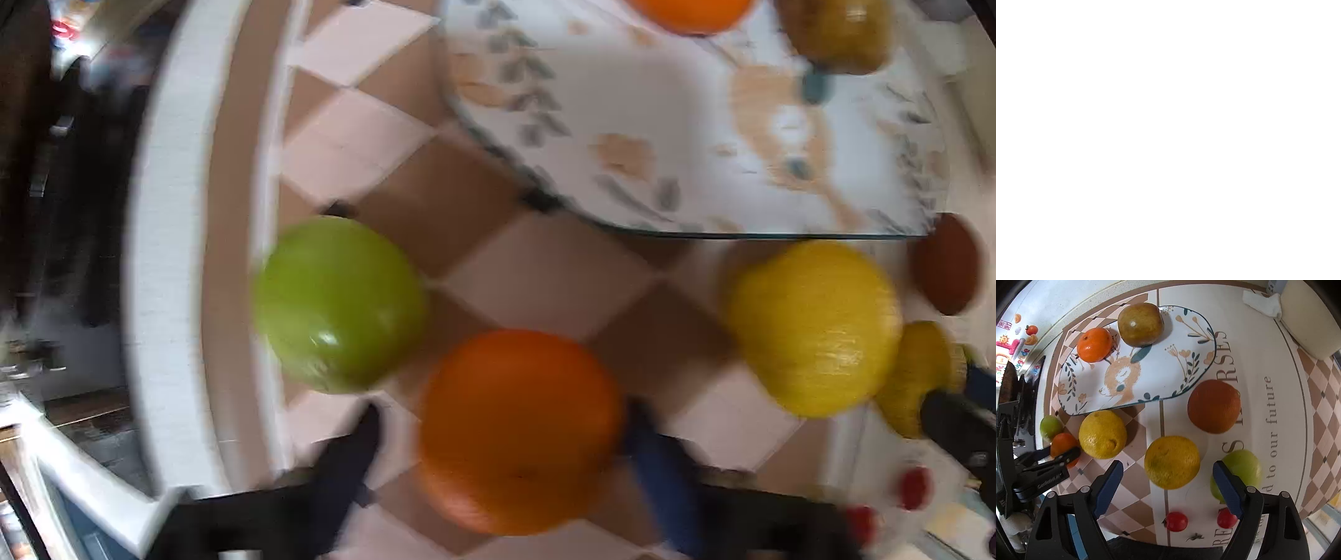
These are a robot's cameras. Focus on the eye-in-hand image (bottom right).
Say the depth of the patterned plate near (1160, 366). Estimated at 16.2 centimeters.
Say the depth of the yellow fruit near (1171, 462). Estimated at 11.5 centimeters.
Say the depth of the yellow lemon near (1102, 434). Estimated at 12.9 centimeters.
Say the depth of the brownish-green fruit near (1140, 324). Estimated at 11.8 centimeters.
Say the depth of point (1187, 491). Estimated at 16.0 centimeters.
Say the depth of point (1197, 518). Estimated at 15.5 centimeters.
